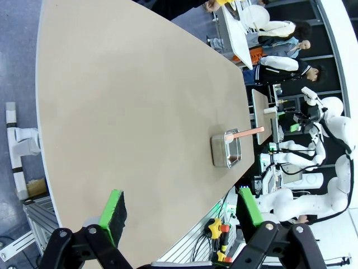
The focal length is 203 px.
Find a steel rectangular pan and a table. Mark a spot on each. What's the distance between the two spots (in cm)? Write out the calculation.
Steel rectangular pan: pixel (219, 151), depth ≈ 65.6 cm
Table: pixel (124, 101), depth ≈ 36.8 cm
Difference in the image plane ≈ 26.3 cm
Depth difference = 65.6 − 36.8 = 28.8 cm
Total distance = √(difference in the image plane² + depth difference²) = √(26.3² + 28.8²) = 39.0 cm
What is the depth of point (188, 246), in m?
0.766
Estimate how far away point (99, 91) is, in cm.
31.9
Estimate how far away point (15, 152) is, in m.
0.776
